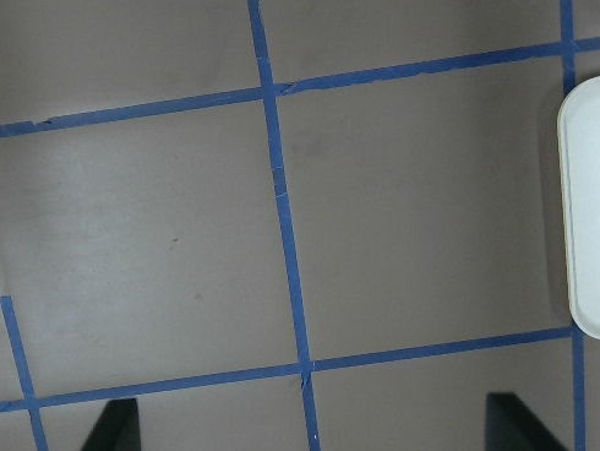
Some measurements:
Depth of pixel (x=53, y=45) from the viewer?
43.1 cm
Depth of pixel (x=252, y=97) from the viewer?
44.9 cm
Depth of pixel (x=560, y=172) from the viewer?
47.6 cm
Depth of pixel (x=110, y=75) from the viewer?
43.9 cm
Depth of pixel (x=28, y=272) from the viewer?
47.4 cm
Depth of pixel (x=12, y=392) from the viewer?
50.0 cm
